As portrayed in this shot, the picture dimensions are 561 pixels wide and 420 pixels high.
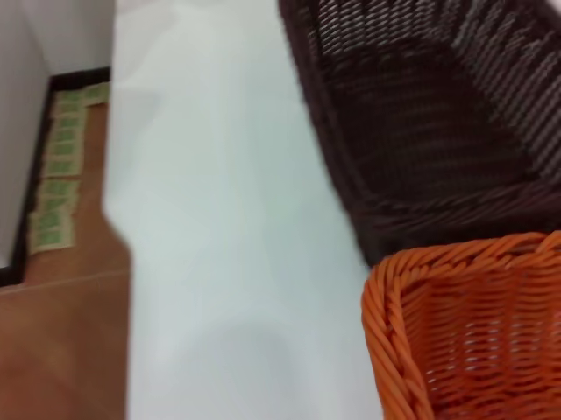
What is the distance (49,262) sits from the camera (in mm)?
1301

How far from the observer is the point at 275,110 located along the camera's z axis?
1.610 ft

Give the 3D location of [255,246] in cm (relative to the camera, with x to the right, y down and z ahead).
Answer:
(-2.3, 2.6, 39.0)

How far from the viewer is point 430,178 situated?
1.368 feet

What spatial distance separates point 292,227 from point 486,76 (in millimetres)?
225

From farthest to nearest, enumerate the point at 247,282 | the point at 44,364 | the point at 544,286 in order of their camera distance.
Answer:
the point at 44,364
the point at 247,282
the point at 544,286

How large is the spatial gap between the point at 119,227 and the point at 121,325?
32.80 inches

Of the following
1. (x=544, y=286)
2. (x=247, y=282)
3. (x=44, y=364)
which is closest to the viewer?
(x=544, y=286)

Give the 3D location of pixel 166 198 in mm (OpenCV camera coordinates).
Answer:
(-96, -10, 425)

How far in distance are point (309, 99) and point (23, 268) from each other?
1160 mm

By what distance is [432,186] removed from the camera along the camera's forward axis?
1.353 feet

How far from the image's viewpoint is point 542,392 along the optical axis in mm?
308

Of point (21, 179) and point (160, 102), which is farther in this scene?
point (21, 179)

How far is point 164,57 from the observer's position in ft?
1.820

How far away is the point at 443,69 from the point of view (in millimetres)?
501

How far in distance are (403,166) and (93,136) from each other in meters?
1.369

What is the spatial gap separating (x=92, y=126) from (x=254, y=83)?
1.256 meters

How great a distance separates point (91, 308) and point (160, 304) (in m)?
0.928

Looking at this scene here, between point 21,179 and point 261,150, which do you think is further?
point 21,179

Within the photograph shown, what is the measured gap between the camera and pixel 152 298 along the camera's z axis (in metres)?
0.365

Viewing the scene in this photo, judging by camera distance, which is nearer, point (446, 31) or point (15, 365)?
point (446, 31)

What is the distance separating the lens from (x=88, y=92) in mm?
1737

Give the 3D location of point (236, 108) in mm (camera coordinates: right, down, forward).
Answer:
(-47, -97, 496)
